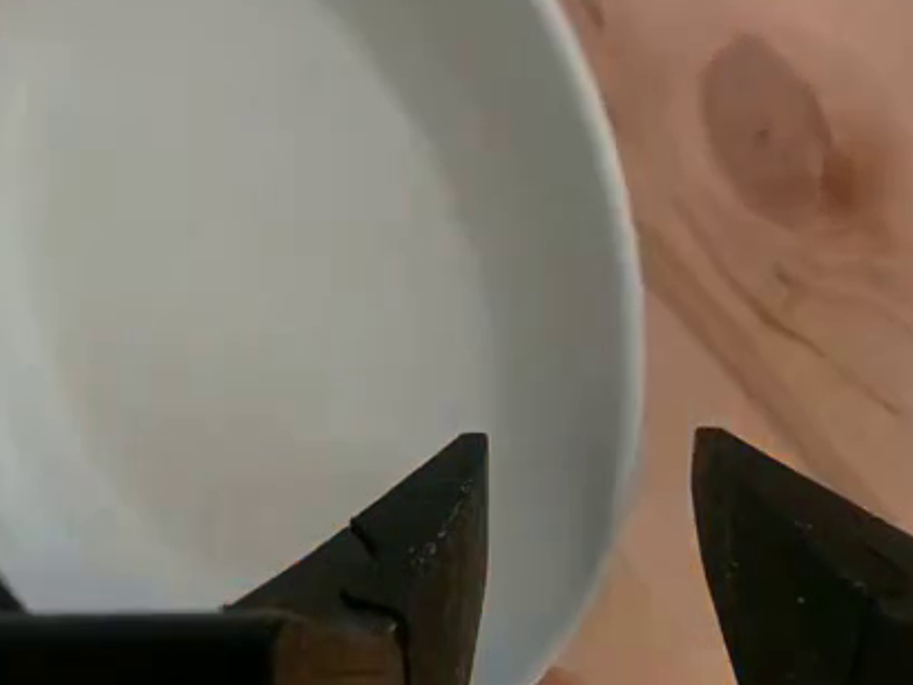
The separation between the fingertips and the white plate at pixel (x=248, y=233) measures 10 centimetres.
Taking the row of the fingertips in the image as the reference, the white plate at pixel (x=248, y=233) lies above it.
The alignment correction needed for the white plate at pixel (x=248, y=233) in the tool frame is 7 centimetres to the left and 2 centimetres up.
